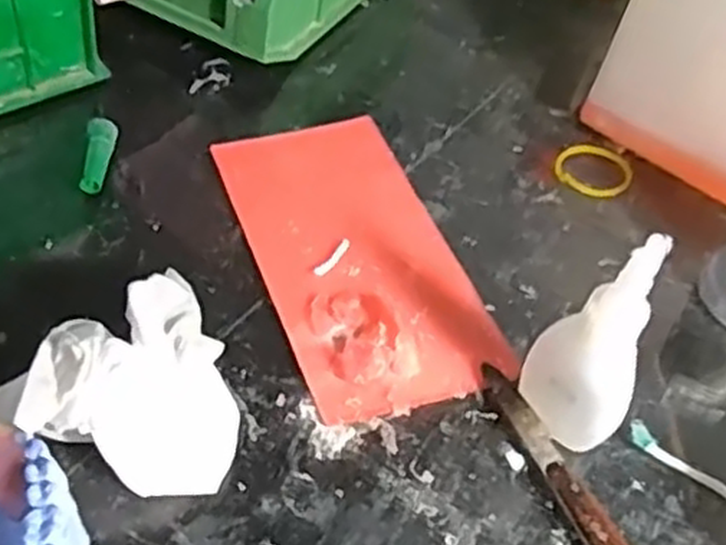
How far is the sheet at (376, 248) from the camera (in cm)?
33.7
